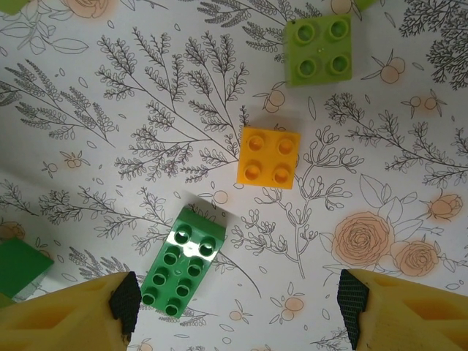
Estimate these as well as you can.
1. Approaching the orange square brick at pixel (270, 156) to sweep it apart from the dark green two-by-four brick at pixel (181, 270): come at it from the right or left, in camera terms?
Left.
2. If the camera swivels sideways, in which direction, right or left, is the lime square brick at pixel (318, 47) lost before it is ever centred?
Left.
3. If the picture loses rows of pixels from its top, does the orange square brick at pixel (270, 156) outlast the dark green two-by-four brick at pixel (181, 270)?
No.
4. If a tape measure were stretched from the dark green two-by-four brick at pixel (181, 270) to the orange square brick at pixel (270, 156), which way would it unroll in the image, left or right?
Right.
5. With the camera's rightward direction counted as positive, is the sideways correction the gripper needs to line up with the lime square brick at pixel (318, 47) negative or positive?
Positive.
